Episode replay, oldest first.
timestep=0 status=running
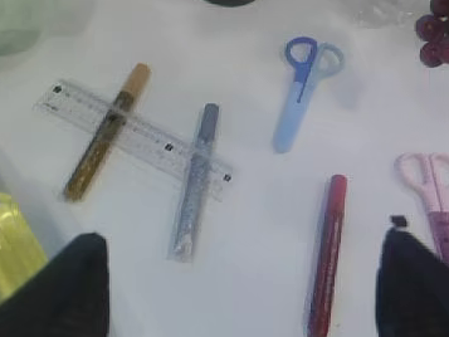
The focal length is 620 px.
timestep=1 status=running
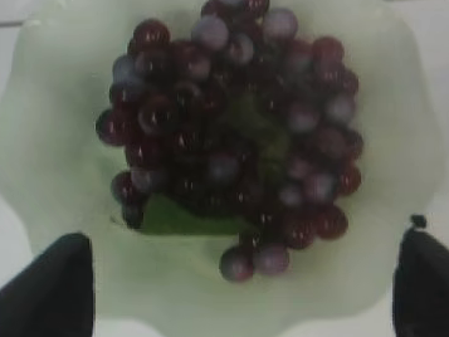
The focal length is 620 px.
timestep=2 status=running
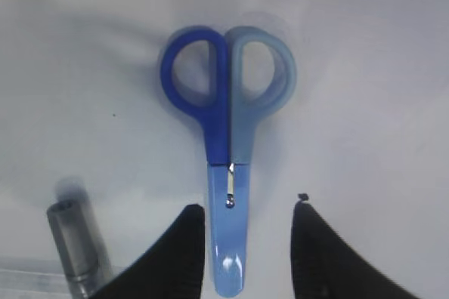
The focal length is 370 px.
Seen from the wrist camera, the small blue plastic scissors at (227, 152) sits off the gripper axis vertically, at 10 mm up.
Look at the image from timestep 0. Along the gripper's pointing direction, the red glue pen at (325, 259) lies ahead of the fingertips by 268 mm.
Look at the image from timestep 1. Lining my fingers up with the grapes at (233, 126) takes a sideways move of 4 mm to the left.
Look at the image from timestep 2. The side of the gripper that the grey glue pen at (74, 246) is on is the left.
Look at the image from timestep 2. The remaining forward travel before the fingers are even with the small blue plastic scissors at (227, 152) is 40 mm.
